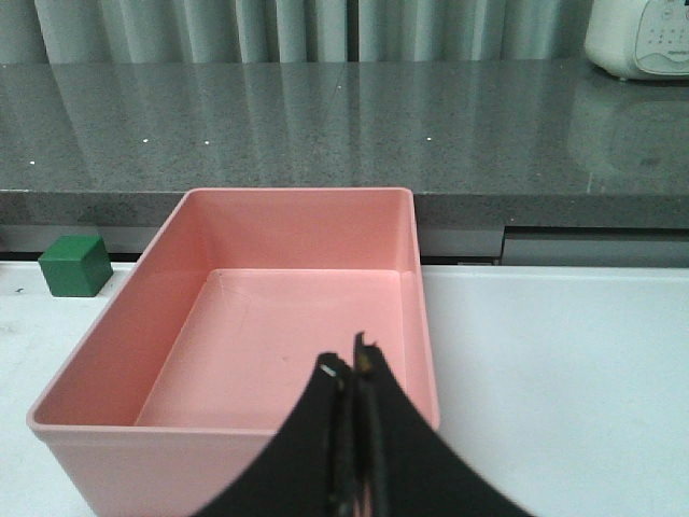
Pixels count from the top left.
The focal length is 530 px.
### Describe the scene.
An open, empty pink bin sits on a white surface, with a small green block to its left. Behind it is a dark speckled stone counter with part of a white appliance at the right and a pale ridged backdrop. Dark gripper fingers reach in from the bottom.

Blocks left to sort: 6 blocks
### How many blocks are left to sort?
There are 6 blocks left to sort.

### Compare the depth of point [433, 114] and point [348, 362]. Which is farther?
Point [433, 114].

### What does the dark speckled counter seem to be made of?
It seems to be made of polished stone, such as granite.

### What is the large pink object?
An empty plastic bin

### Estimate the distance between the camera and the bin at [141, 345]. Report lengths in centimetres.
43.6 centimetres.

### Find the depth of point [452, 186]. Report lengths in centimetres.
57.4 centimetres.

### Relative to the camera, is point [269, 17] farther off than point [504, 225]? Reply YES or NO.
YES.

